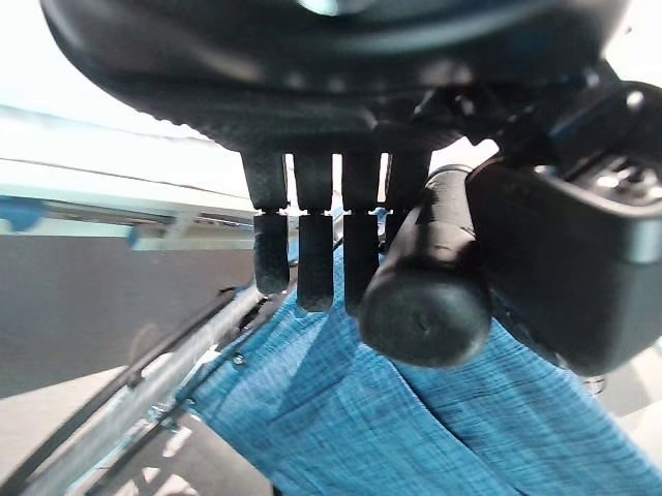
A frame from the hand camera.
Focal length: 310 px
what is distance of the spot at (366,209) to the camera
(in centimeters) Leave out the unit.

11.6

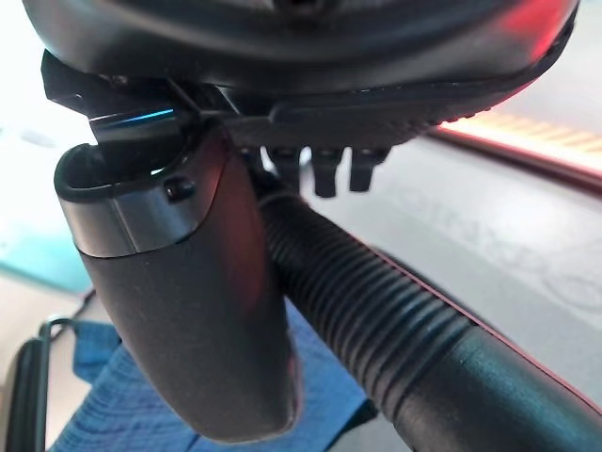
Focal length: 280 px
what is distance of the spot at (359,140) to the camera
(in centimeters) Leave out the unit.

8.3

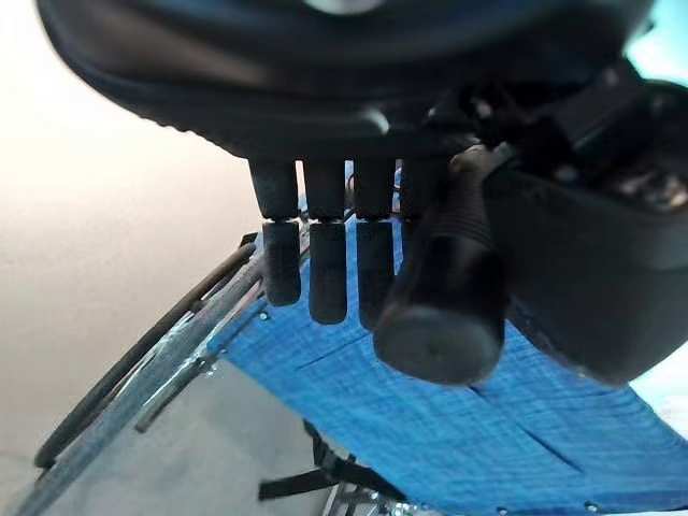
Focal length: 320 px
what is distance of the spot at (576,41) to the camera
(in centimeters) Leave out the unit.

4.9

